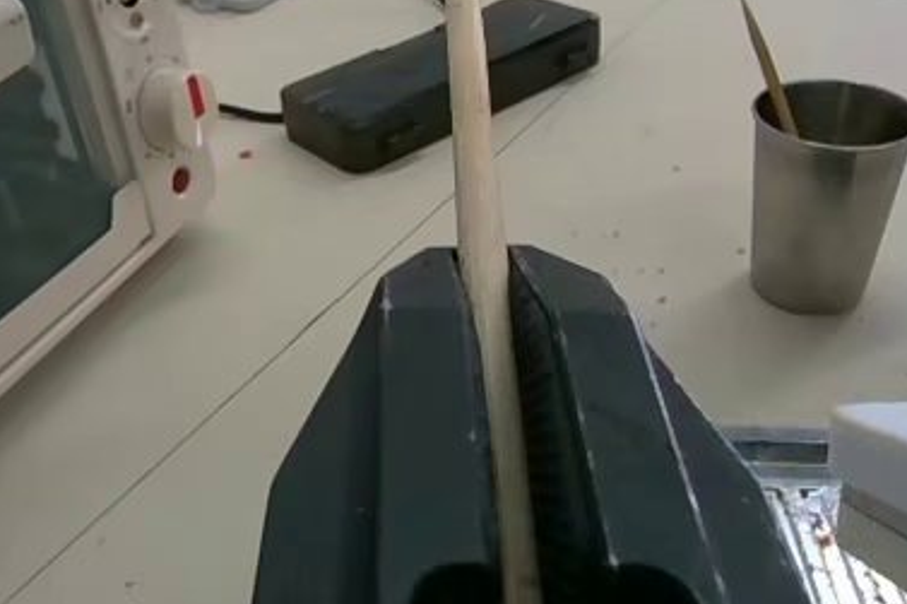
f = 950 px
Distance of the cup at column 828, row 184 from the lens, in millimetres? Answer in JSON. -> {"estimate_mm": 356}
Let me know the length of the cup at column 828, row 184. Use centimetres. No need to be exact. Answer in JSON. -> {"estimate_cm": 9}
